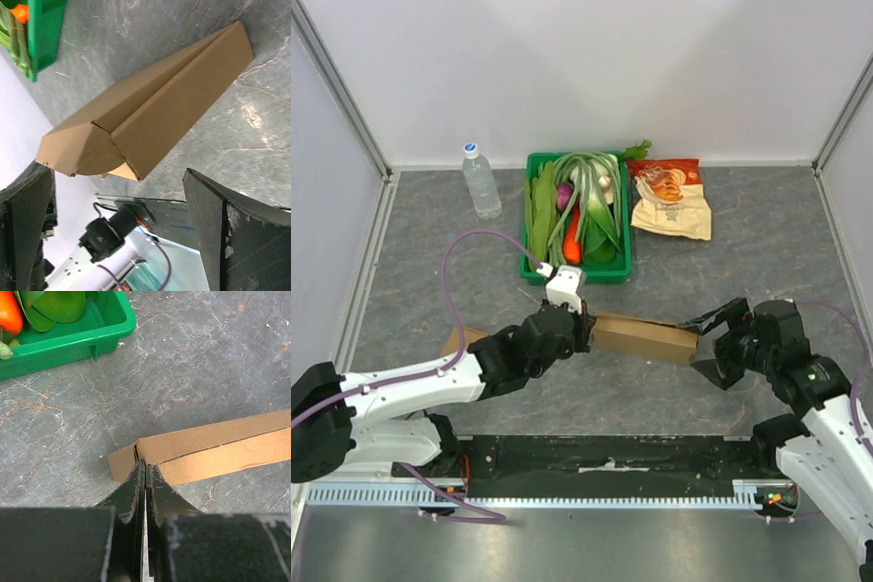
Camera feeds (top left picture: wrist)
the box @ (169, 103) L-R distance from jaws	right 1.3 in
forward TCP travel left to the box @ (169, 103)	1.0 in
